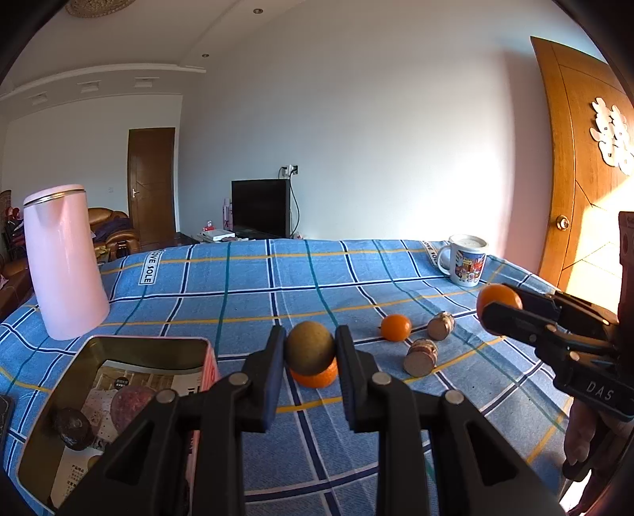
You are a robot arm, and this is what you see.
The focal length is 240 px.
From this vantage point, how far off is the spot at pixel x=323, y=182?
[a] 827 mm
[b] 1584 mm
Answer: b
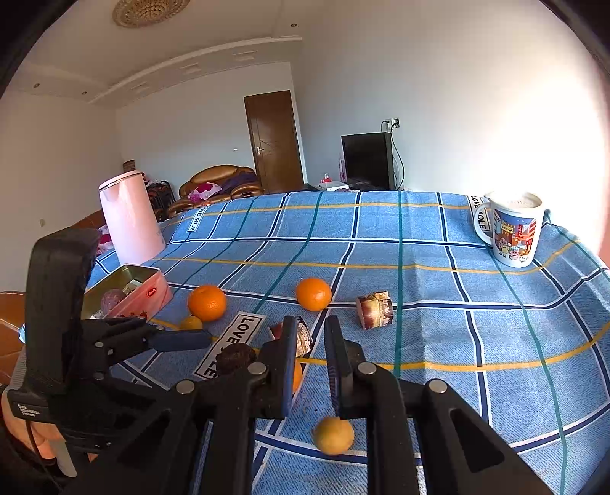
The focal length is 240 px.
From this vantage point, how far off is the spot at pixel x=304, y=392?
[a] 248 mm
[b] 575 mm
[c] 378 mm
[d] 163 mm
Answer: d
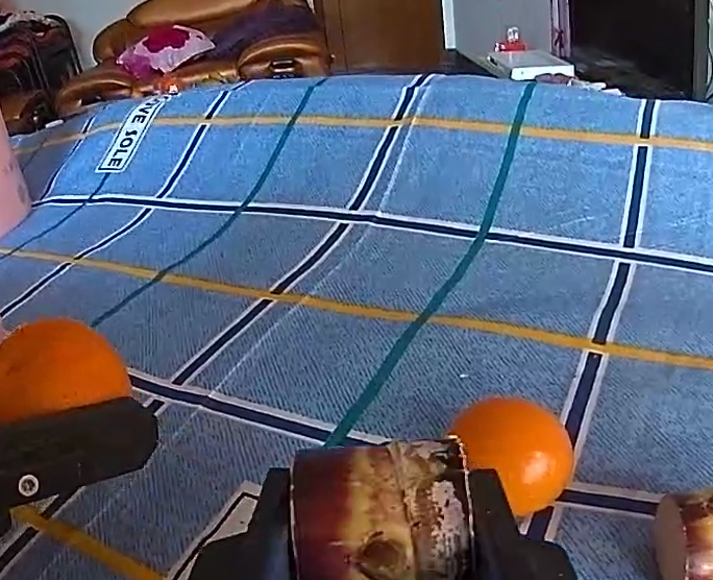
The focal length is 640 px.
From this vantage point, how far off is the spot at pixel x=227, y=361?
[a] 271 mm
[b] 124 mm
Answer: a
